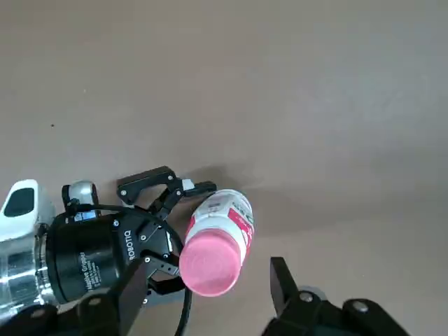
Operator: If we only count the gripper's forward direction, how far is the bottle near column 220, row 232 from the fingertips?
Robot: 2.6 cm
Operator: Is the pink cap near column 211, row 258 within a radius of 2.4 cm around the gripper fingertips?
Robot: yes
